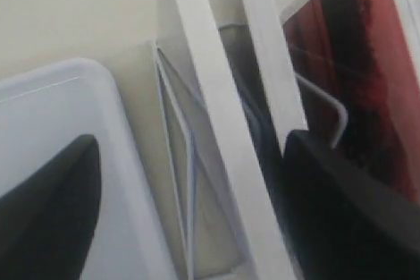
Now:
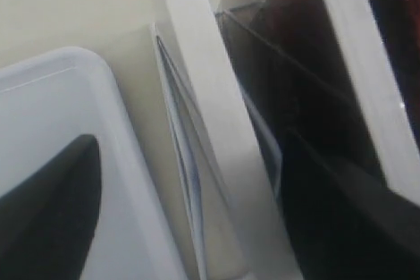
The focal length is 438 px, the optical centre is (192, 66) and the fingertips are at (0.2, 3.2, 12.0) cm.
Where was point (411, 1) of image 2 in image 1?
[364, 11]
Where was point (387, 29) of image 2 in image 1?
[347, 35]
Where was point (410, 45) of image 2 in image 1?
[363, 46]
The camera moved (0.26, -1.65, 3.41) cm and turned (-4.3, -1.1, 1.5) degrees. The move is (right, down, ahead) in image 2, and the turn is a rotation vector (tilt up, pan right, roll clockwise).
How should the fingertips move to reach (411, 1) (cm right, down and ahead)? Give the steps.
Same point in image 1: (364, 11)
Lens distortion: small
With the camera's turn undone = (364, 11) rotated by (4.3, 1.1, -1.5) degrees = (374, -28)
Disparity in x = 374 - 411 = -37 px
Pixels from centre = 374 - 192 = 182 px
Depth = (focal length * move right - pixels from centre * move ahead) / disparity = (438 * 0.26 - 182 * 3.41) / (-37) = (113.88 - 620.62) / (-37) = -506.74 / (-37) = 13.7 cm
Right of the camera = (x - centre x) * depth / focal length = (411 - 192) * 13.7 / 438 = 6.8 cm
Down from the camera = (y - centre y) * depth / focal length = (1 - 66) * 13.7 / 438 = -2.0 cm
Offset = (right, down, depth) - fingertips = (6.8, -2.0, 13.7) - (0.2, 3.2, 12.0) = (6.6, -5.2, 1.7) cm
Between the fingers? no
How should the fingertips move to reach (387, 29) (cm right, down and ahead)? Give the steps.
Same point in image 1: (347, 35)
Lens distortion: small
With the camera's turn undone = (347, 35) rotated by (4.3, 1.1, -1.5) degrees = (357, -3)
Disparity in y = -3 - 29 = -32 px
Pixels from centre = -3 - 66 = -69 px
Depth = (focal length * move down - pixels from centre * move ahead) / disparity = (438 * (-1.65) - (-69) * 3.41) / (-32) = (-722.7 - (-235.29)) / (-32) = -487.41 / (-32) = 15.2 cm
Right of the camera = (x - centre x) * depth / focal length = (387 - 192) * 15.2 / 438 = 6.8 cm
Down from the camera = (y - centre y) * depth / focal length = (29 - 66) * 15.2 / 438 = -1.3 cm
Offset = (right, down, depth) - fingertips = (6.8, -1.3, 15.2) - (0.2, 3.2, 12.0) = (6.6, -4.5, 3.2) cm
Between the fingers? no
